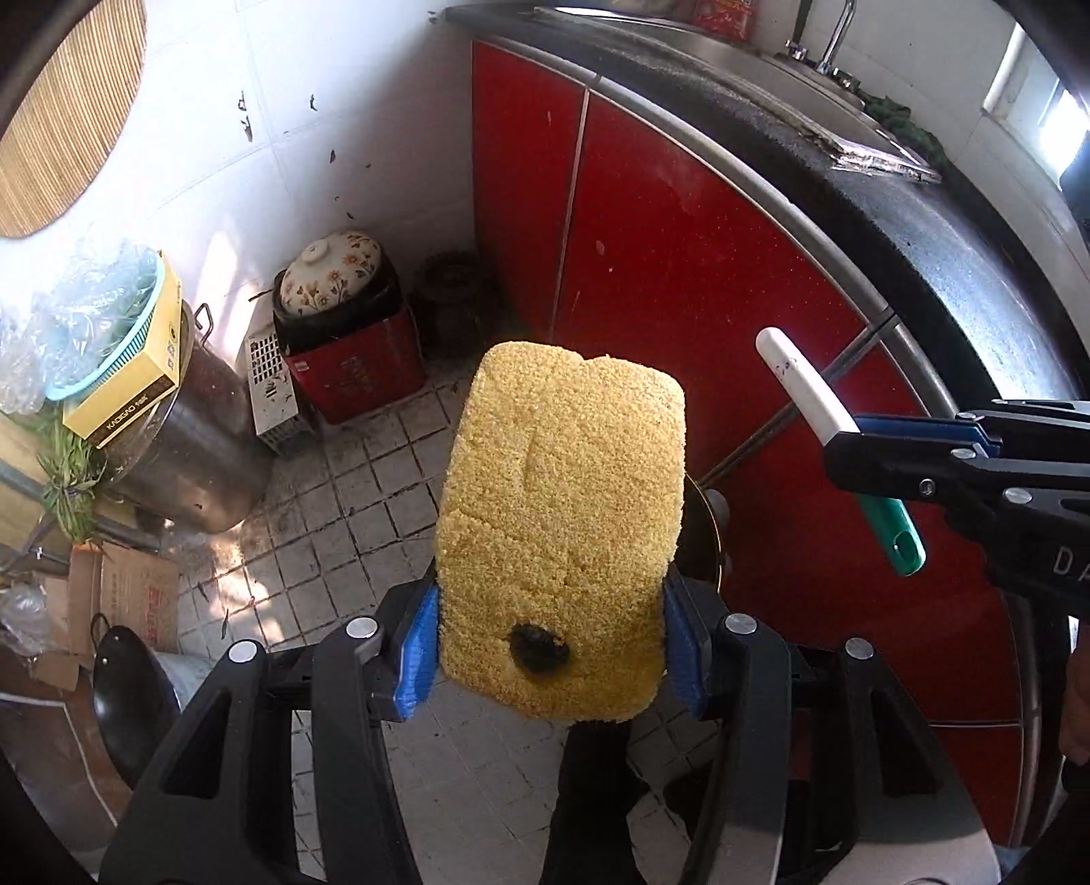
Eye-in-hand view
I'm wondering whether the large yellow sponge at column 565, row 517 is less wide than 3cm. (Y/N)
N

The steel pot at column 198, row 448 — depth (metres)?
0.586m

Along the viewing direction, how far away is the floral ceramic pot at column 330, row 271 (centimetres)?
65.9cm

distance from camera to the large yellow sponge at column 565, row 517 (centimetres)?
10.0cm

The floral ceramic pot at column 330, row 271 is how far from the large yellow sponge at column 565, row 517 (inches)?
30.2in

